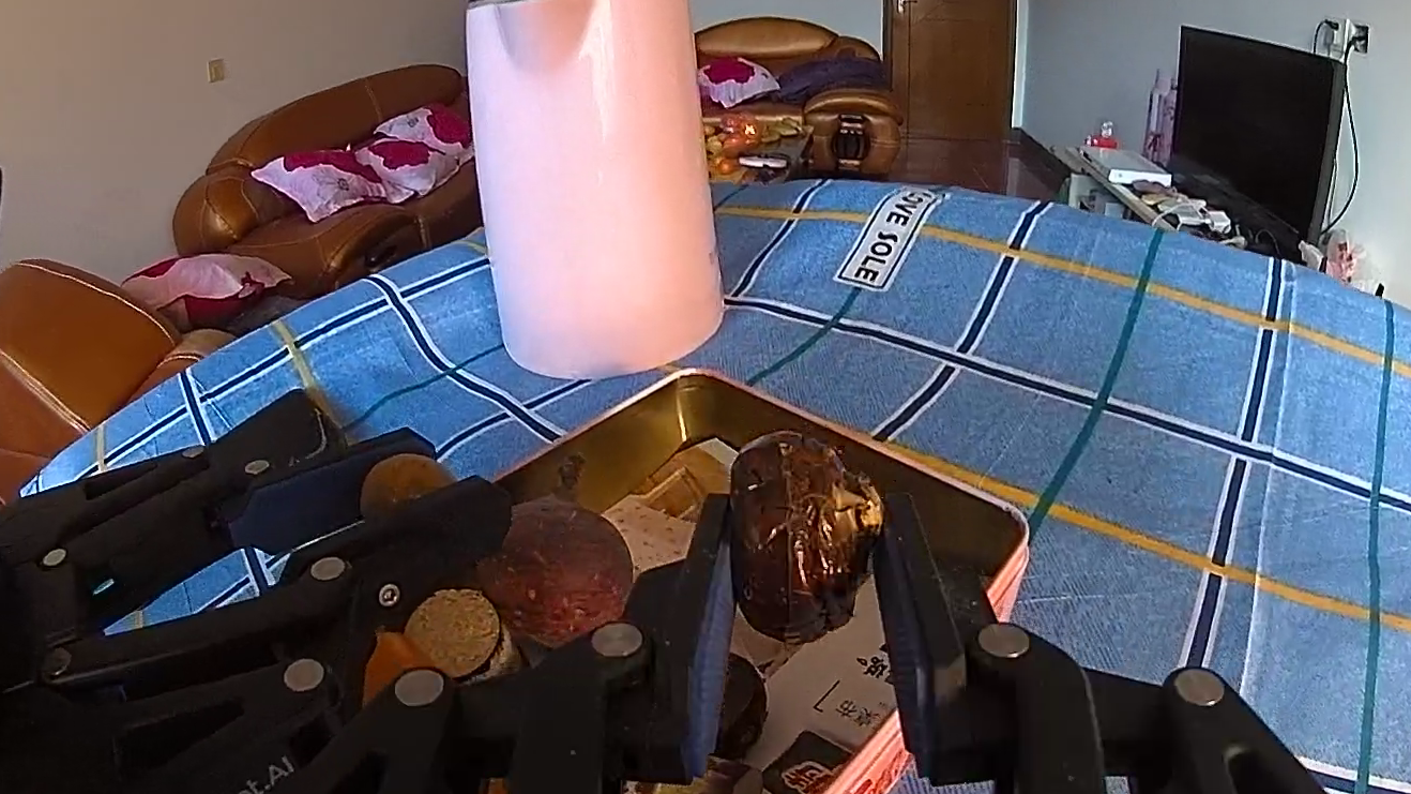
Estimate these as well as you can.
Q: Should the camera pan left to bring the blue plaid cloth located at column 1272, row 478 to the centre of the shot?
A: no
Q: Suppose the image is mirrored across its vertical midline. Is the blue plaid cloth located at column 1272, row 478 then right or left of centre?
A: left
